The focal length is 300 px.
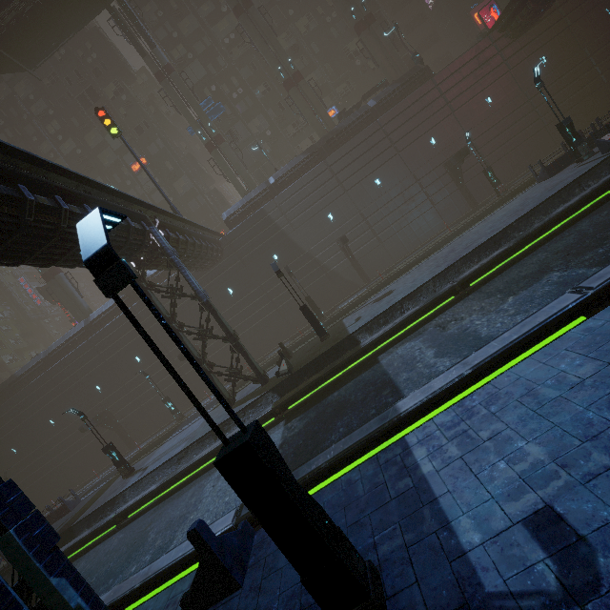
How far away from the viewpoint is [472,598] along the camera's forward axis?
3.01 m

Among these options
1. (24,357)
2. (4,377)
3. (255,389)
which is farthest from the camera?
(24,357)

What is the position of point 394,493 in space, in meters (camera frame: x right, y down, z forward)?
(1.40, 2.95, 4.78)

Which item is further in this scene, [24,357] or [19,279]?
[19,279]

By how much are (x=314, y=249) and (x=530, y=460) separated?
88.7 ft

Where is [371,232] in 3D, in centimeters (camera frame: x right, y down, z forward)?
(638, -703, 2939)

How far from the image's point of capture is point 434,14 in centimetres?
3866

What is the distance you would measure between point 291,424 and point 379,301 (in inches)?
351

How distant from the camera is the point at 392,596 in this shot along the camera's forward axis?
349cm

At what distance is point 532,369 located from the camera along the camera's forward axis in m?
5.25

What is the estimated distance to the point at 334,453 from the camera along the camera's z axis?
7578 millimetres

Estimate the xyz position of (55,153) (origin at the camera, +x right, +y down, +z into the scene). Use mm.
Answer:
(-33607, -20370, 41125)

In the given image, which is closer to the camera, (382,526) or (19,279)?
(382,526)

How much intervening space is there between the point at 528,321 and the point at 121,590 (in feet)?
41.6

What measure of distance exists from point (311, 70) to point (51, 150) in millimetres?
36078

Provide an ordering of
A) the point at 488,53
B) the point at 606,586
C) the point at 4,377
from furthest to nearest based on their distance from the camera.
the point at 4,377 → the point at 488,53 → the point at 606,586

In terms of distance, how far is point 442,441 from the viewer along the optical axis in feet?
16.7

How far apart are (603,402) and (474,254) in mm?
12543

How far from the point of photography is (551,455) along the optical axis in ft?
12.3

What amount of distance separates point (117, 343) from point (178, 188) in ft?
72.1

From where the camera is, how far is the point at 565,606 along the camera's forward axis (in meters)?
2.56

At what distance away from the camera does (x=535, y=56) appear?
1082 inches

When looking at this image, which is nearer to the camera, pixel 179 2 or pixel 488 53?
pixel 488 53
